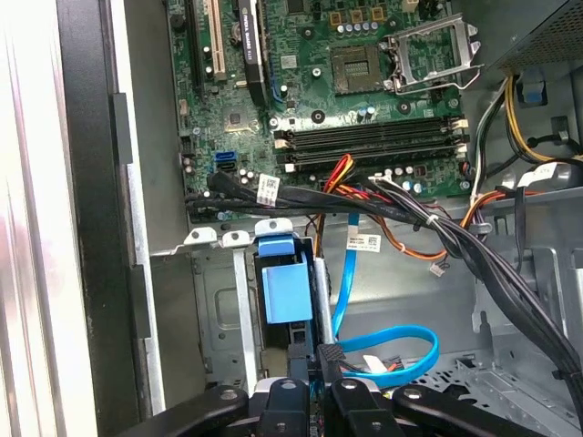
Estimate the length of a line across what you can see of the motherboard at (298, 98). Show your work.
Physical span ≈ 24.5 cm
Endpoints: (176, 98), (459, 98)
Apparent span = 459 - 176 = 283 px
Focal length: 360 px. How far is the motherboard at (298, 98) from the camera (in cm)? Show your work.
Depth = focal length * physical span / apparent span = 360 * 24.5 / 283 = 31.2 cm
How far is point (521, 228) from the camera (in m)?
0.236
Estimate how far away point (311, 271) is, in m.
0.177
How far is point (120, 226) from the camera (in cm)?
15.2
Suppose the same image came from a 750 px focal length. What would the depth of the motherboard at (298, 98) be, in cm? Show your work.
Depth = focal length * physical span / apparent span = 750 * 24.5 / 283 = 64.9 cm
